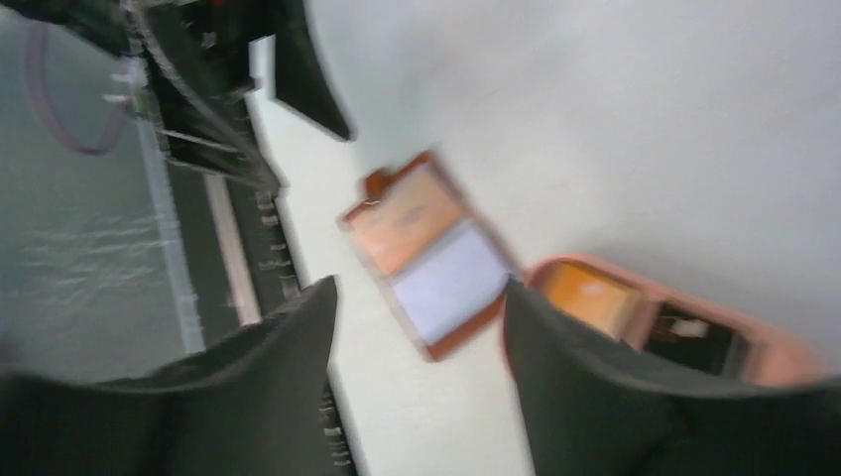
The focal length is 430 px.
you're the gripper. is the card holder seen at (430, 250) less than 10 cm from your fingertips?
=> no
